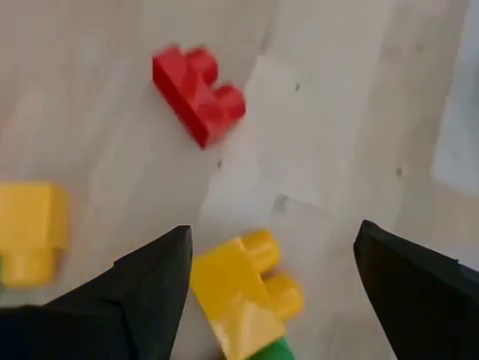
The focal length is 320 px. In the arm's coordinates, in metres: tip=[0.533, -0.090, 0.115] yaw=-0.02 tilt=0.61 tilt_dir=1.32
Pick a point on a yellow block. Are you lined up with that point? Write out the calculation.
Yellow block: pixel (28, 223)
Where the gripper would land if it went straight down: (238, 244)
Offset right in the picture ≈ -0.117 m
Offset up in the picture ≈ 0.011 m
Picture right, in the arm's axes = (cos(yaw), sin(yaw)) = (cos(-0.02), sin(-0.02)) = (1.000, -0.020)
Picture up, in the arm's axes = (-sin(yaw), cos(yaw)) = (0.020, 1.000)
Move = offset right * picture right + offset up * picture up = -0.117 * (1.000, -0.020) + 0.011 * (0.020, 1.000) = (-0.117, 0.013) m
New position = tip + move = (0.533, -0.090) + (-0.117, 0.013) = (0.416, -0.077) m
Length of the move = sqrt((-0.117)^2 + 0.013^2) = 0.118 m
Lined up (within 0.02 m)? 0.118 >= 0.02, so no
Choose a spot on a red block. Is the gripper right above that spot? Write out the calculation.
Red block: pixel (208, 108)
Where the gripper would land if it went straight down: (238, 244)
Offset right in the picture ≈ -0.020 m
Offset up in the picture ≈ 0.085 m
Picture right, in the arm's axes = (cos(yaw), sin(yaw)) = (cos(-0.02), sin(-0.02)) = (1.000, -0.020)
Picture up, in the arm's axes = (-sin(yaw), cos(yaw)) = (0.020, 1.000)
Move = offset right * picture right + offset up * picture up = -0.020 * (1.000, -0.020) + 0.085 * (0.020, 1.000) = (-0.018, 0.085) m
New position = tip + move = (0.533, -0.090) + (-0.018, 0.085) = (0.515, -0.005) m
Length of the move = sqrt((-0.018)^2 + 0.085^2) = 0.087 m
Lined up (within 0.02 m)? 0.087 >= 0.02, so no
